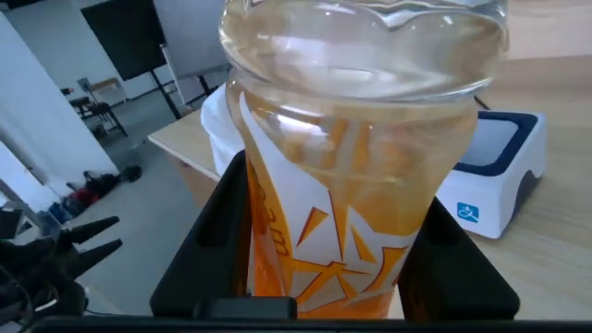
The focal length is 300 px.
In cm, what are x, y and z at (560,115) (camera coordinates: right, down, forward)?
(32.1, -6.1, 35.9)

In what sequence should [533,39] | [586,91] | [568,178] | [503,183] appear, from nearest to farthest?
[503,183]
[568,178]
[586,91]
[533,39]

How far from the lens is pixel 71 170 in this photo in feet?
9.279

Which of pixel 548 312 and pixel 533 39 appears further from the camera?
pixel 533 39

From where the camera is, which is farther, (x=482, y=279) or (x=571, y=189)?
(x=571, y=189)

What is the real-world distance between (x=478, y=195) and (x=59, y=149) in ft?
11.390

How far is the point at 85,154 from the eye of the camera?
286.3 cm

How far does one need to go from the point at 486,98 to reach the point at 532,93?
0.056m

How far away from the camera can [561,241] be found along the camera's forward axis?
23.9cm

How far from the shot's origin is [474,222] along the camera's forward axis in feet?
0.834

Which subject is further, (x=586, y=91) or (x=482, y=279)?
(x=586, y=91)

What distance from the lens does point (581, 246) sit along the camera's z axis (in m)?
0.231

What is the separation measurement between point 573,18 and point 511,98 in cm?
15.1

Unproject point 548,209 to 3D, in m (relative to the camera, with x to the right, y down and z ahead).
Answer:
(0.227, 0.039, 0.266)

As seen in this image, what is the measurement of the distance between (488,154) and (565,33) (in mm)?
356

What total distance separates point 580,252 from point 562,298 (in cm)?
4.5

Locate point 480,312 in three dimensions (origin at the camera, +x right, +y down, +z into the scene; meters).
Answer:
(0.040, 0.031, 0.064)

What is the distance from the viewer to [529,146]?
0.258m

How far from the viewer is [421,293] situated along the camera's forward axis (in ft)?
0.256

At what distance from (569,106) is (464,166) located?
8.93 inches

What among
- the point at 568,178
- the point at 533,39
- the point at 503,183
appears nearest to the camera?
the point at 503,183

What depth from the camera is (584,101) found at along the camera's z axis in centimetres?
36.2

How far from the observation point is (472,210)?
25.0 cm
